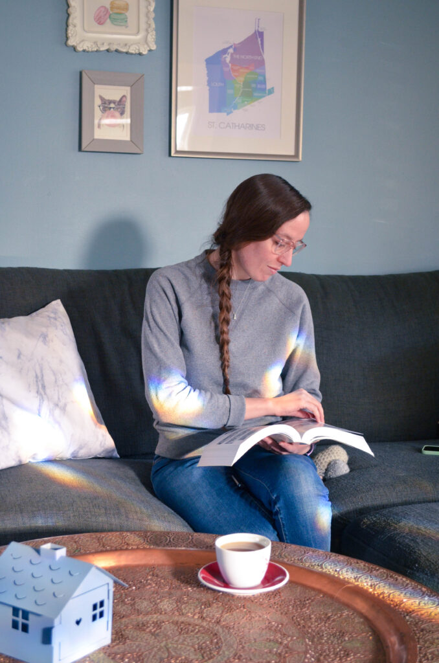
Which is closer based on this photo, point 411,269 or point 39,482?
point 39,482

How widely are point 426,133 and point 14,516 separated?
203 centimetres

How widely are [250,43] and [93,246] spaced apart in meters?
0.88

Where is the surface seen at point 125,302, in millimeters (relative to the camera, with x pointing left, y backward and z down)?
(275, -2096, -85)

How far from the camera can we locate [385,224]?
8.62ft

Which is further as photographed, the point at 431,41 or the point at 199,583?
the point at 431,41

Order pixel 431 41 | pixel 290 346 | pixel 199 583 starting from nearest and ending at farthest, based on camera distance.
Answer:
1. pixel 199 583
2. pixel 290 346
3. pixel 431 41

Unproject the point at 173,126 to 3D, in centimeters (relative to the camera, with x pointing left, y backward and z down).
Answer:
(15, -237, -68)

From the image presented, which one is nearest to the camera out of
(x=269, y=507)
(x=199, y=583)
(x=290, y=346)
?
(x=199, y=583)

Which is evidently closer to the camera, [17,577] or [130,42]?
[17,577]

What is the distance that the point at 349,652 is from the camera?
2.66 feet

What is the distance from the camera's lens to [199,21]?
2.36m

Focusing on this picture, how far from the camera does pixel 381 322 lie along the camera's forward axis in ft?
7.45

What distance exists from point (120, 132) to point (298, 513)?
1431 mm

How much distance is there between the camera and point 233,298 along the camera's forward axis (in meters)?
1.82

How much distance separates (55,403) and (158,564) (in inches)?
32.6

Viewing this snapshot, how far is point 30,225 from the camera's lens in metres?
2.28

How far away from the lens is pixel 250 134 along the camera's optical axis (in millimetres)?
2455

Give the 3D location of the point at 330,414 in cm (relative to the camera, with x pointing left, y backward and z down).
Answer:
(-34, -216, 25)

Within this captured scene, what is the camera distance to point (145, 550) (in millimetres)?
1062

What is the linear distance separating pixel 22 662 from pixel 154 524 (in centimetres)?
72

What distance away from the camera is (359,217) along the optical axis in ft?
8.51

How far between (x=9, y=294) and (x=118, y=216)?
0.54m
